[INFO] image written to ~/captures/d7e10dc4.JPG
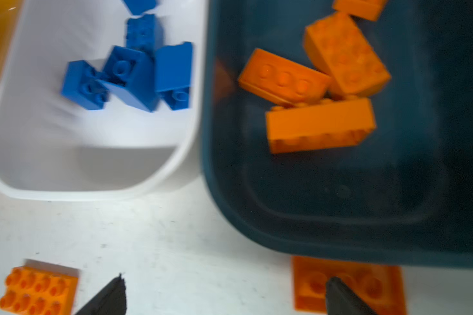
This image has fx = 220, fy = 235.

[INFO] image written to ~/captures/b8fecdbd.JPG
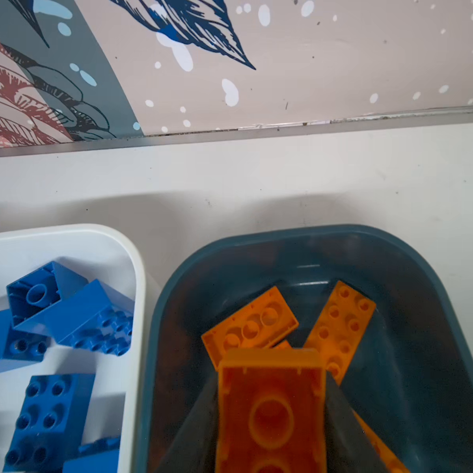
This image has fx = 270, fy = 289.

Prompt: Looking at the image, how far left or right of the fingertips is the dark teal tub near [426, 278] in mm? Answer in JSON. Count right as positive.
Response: {"right_mm": 90}

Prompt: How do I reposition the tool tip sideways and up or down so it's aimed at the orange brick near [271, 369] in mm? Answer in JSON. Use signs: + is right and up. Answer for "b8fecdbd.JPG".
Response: {"right_mm": 1, "up_mm": 23}

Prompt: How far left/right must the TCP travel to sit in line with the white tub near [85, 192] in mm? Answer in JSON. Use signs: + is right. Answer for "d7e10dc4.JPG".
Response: {"right_mm": -81}

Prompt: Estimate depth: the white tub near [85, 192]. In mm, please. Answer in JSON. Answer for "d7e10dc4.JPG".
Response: {"estimate_mm": 127}

